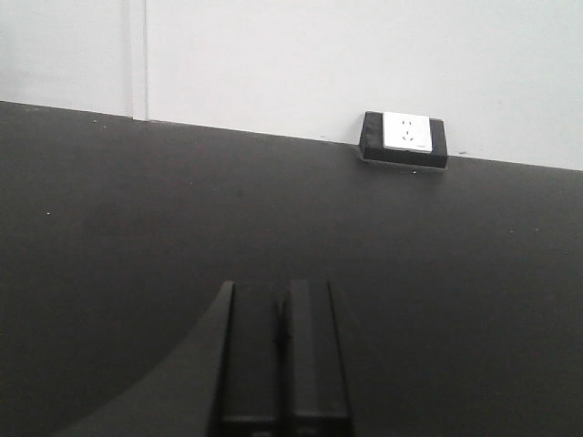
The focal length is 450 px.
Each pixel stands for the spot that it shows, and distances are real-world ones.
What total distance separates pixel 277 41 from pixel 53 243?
531mm

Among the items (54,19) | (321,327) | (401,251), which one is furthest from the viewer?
(54,19)

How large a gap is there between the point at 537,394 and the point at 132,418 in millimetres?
357

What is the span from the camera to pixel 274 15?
2.575ft

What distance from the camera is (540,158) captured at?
0.871 m

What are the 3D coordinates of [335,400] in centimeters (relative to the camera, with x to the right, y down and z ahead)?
(1.0, 3.4, 7.7)

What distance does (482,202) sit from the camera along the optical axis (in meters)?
0.670

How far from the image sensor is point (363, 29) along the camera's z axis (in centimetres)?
78.6

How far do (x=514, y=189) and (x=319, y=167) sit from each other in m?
0.317

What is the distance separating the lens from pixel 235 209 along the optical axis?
558 mm

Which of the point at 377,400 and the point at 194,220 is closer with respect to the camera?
the point at 377,400

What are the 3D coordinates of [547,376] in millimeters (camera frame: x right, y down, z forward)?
(209, 137, 350)

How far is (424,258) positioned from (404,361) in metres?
0.175

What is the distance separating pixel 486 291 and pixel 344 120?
19.01 inches

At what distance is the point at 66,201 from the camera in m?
0.530

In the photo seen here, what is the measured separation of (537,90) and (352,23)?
1.174 ft

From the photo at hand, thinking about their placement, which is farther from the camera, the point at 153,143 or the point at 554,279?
the point at 153,143

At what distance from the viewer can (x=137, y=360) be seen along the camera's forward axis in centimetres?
31.9

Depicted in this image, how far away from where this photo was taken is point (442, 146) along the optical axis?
799 millimetres

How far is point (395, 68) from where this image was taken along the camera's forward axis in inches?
31.97

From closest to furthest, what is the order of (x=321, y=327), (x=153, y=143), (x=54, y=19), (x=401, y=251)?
(x=321, y=327)
(x=401, y=251)
(x=153, y=143)
(x=54, y=19)

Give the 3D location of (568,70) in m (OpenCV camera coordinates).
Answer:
(0.511, -0.227, 0.795)

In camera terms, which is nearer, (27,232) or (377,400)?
(377,400)
